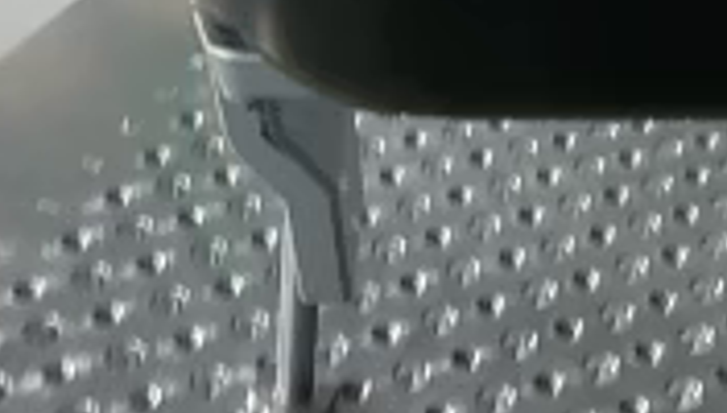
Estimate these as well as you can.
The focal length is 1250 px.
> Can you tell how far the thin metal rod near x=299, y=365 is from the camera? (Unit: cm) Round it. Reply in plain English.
The thin metal rod near x=299, y=365 sits 26 cm from the camera.
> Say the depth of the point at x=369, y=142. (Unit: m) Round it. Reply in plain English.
The z-distance from the camera to the point at x=369, y=142 is 0.36 m.
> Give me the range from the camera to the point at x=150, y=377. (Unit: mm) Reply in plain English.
From where the picture was taken, the point at x=150, y=377 is about 280 mm away.
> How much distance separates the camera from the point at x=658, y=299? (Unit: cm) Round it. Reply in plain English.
The point at x=658, y=299 sits 32 cm from the camera.
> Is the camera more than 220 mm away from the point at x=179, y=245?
yes
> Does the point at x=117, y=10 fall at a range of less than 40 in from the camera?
yes
